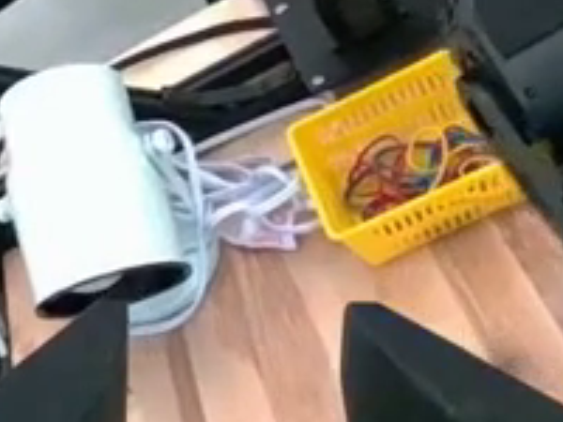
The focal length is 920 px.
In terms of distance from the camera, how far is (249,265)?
2.189 ft

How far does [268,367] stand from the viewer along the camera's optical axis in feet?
2.002

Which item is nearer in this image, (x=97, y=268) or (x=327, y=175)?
(x=97, y=268)

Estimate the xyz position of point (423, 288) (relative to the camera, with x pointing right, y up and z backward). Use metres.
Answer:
(0.088, -0.049, -0.604)

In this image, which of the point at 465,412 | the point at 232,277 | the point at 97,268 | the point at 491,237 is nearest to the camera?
the point at 465,412

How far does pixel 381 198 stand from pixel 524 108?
1.053 feet

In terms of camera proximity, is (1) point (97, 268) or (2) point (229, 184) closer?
(1) point (97, 268)

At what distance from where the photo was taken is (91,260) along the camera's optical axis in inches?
21.96

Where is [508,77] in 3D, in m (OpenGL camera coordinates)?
(0.077, 0.047, -0.331)

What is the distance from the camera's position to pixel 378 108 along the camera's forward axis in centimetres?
65.6

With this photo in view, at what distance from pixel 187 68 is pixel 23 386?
75.9cm

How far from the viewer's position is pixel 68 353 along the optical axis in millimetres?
88

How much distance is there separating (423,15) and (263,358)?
29.6cm

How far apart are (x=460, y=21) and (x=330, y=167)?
327 millimetres

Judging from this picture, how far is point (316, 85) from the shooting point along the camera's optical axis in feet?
2.358

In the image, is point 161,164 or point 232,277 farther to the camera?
point 232,277

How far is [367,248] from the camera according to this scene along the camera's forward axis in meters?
0.600

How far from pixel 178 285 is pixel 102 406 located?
0.570 m

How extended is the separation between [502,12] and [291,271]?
342 millimetres

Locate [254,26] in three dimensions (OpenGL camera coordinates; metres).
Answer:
(-0.026, 0.165, -0.818)

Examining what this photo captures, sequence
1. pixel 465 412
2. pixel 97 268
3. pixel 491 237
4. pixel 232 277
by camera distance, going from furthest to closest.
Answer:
1. pixel 232 277
2. pixel 491 237
3. pixel 97 268
4. pixel 465 412

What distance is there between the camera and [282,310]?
633 mm

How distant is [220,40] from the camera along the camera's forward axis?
2.729 feet
